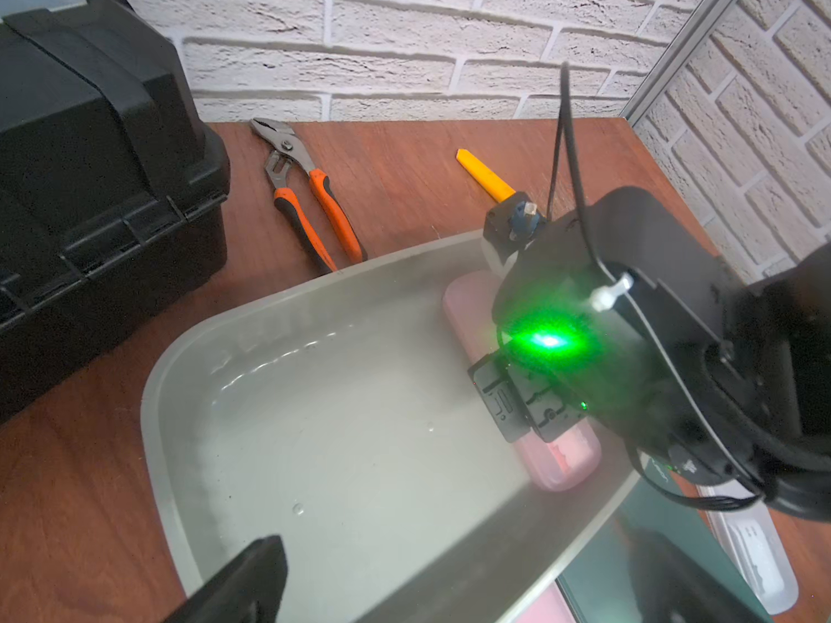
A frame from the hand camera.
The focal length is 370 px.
The gripper must shift which way to line up with the black toolbox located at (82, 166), left or right?
[A] right
[B] left
=> [B]
In image space from the wrist cam, does the gripper go up or down toward the black toolbox?
[A] down
[B] up
=> [B]
how far away is the black toolbox from the camera in this shot
[A] 88 mm
[B] 177 mm
=> [B]
